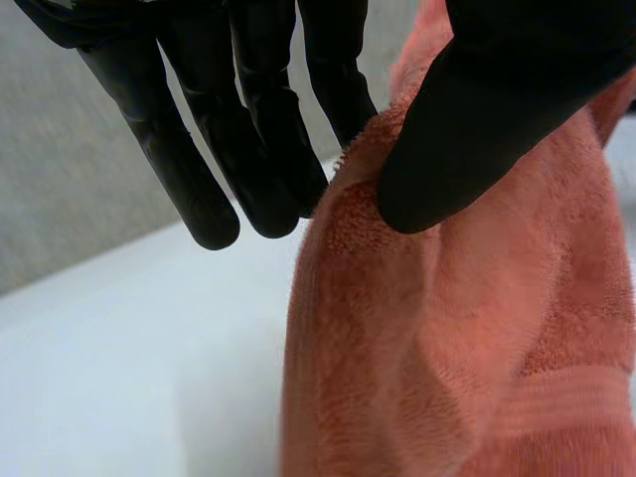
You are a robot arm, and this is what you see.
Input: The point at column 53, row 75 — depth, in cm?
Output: 56.5
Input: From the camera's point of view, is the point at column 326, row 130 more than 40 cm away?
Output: yes
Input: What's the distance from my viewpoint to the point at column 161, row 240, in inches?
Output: 24.7
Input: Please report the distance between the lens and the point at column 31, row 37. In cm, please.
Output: 53.7
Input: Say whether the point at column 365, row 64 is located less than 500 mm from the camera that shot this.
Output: no
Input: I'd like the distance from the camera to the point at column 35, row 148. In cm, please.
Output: 59.0
